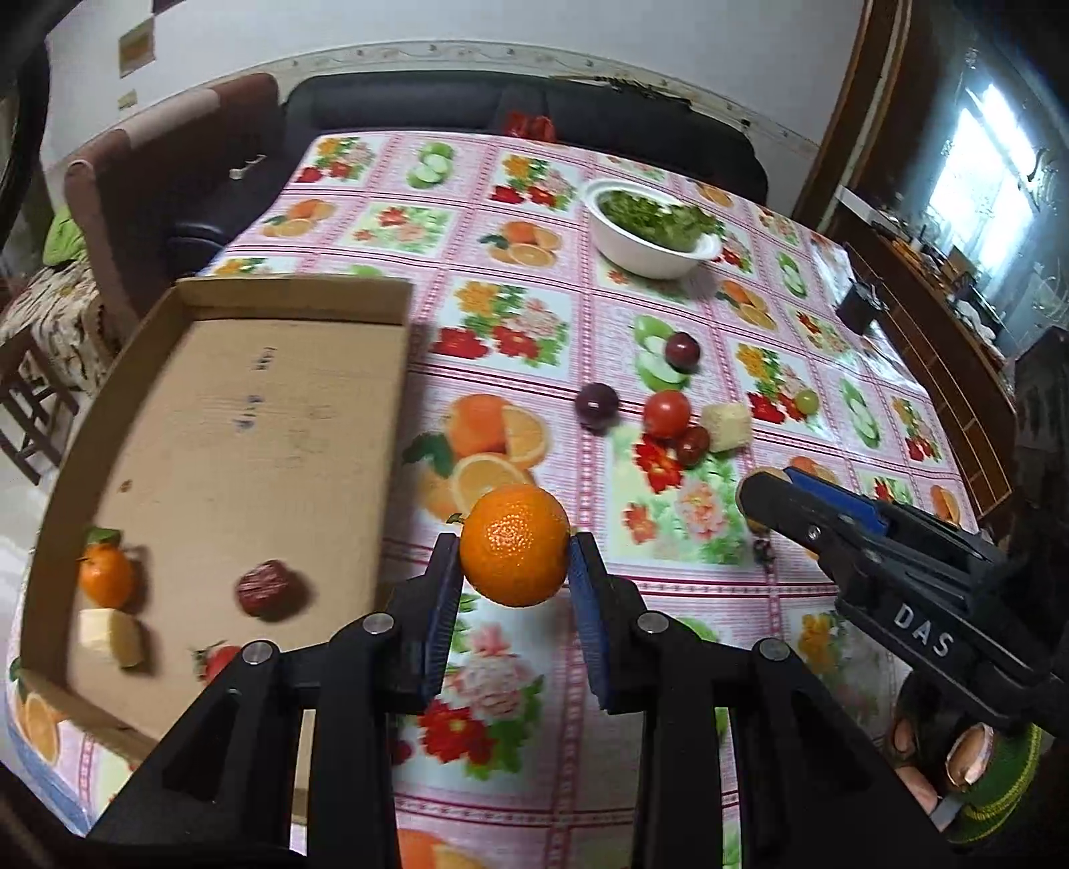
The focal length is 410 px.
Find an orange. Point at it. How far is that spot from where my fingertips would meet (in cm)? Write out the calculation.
Where the fingertips would meet: at (513, 545), depth ≈ 13.1 cm
Orange: at (514, 538), depth ≈ 10.5 cm
Forward = object depth − fingertip depth = 10.5 − 13.1 = -2.6 cm
Right of the fingertips ≈ 0.0 cm
Down from the fingertips ≈ -0.9 cm
Total distance = √(forward² + right² + down²) = √((-2.6)² + 0.0² + (-0.9)²) = 2.8 cm
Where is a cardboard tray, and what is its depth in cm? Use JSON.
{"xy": [235, 438], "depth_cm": 20.1}
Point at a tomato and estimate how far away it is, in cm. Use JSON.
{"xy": [666, 414], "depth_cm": 23.5}
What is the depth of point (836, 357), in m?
0.350
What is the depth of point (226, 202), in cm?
88.4
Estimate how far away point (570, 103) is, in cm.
103.3
